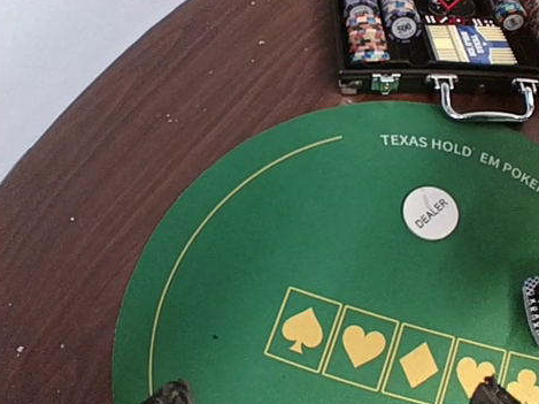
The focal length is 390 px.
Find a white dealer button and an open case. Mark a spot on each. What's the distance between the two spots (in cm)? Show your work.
White dealer button: pixel (430, 211), depth ≈ 31.5 cm
Open case: pixel (455, 82), depth ≈ 35.3 cm
Gap across the image ≈ 13.2 cm
Depth gap = 35.3 − 31.5 = 3.8 cm
Distance = √(gap across the image² + depth gap²) = √(13.2² + 3.8²) = 13.7 cm
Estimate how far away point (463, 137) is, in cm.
35.1
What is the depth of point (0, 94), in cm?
30.3
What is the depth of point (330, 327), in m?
0.28
